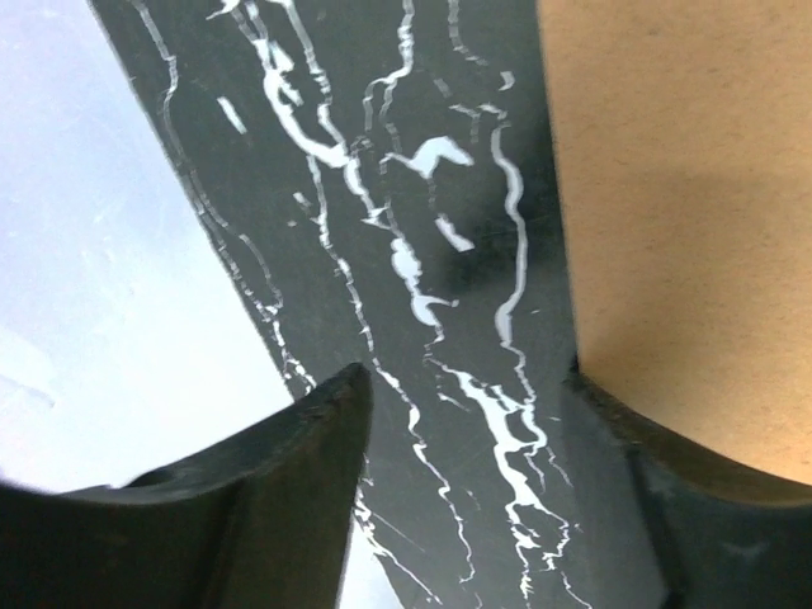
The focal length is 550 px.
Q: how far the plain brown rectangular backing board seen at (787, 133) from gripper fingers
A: 0.093 meters
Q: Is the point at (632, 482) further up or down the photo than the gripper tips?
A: down
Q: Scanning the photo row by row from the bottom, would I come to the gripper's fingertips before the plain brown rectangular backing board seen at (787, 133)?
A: yes
